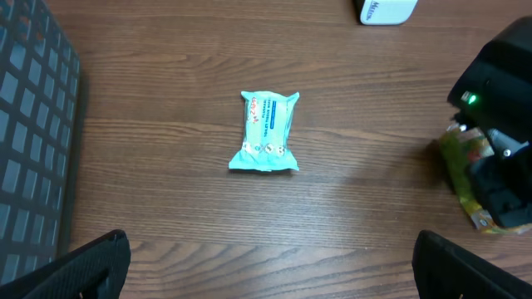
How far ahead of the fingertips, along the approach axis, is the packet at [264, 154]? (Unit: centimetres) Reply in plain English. Projected onto the approach axis, the distance from the fingertips to the packet at [264, 154] comes to 23.2 centimetres.
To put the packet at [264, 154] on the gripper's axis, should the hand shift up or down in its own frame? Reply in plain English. In gripper coordinates, pointing straight at the packet at [264, 154] requires the gripper to move down.
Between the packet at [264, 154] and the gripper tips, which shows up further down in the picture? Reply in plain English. In the picture, the gripper tips appear further down.
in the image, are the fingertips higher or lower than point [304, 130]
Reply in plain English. The fingertips are lower in the image.
